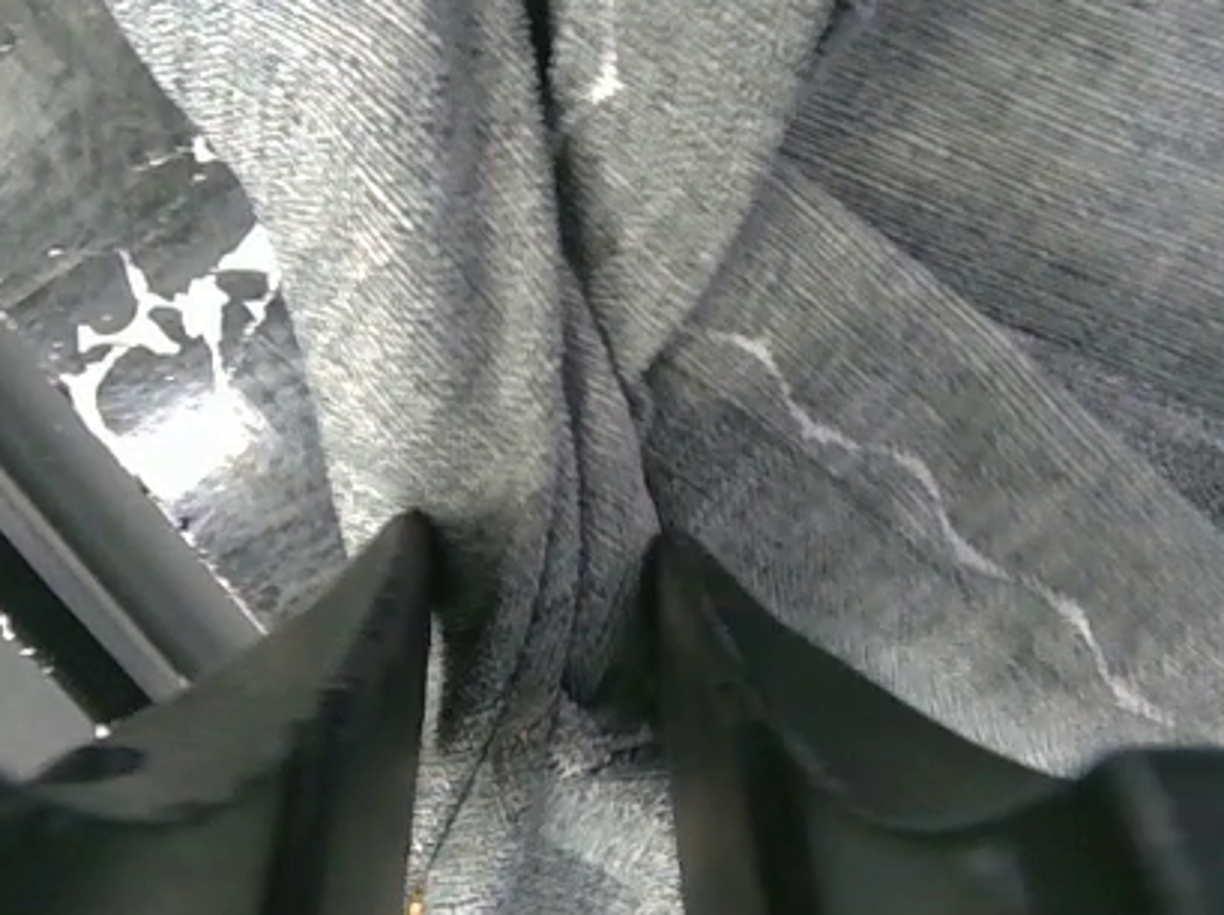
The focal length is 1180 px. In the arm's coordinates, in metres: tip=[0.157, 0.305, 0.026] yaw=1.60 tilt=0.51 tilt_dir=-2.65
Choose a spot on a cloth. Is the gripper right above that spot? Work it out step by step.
Cloth: at (866, 127)
Going straight down, the gripper lands at: (542, 548)
Error right in the picture ≈ 0.035 m
Error up in the picture ≈ 0.052 m
Picture right, in the arm's axes = (cos(yaw), sin(yaw)) = (cos(1.60), sin(1.60)) = (-0.029, 1.000)
Picture up, in the arm's axes = (-sin(yaw), cos(yaw)) = (-1.000, -0.029)
Move = error right × picture right + error up × picture up = 0.035 × (-0.029, 1.000) + 0.052 × (-1.000, -0.029) = (-0.053, 0.033) m
Goal = tip + move = (0.157, 0.305) + (-0.053, 0.033) = (0.104, 0.338) m
Distance to move = √((-0.053)² + 0.033²) = 0.062 m
Lined up (within 0.02 m)? 0.062 ≥ 0.02, so no
